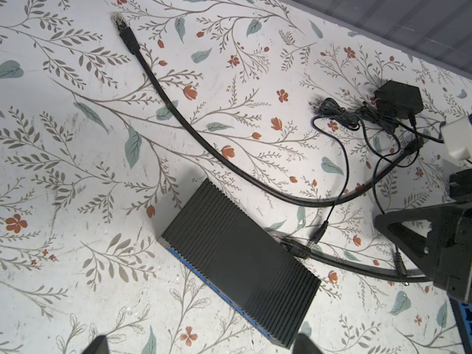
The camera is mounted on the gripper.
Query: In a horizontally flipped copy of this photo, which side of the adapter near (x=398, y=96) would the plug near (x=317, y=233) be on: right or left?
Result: right
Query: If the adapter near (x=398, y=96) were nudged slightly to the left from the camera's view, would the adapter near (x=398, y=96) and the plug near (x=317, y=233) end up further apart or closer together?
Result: closer together
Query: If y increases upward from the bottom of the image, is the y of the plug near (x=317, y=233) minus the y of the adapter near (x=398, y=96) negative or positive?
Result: negative
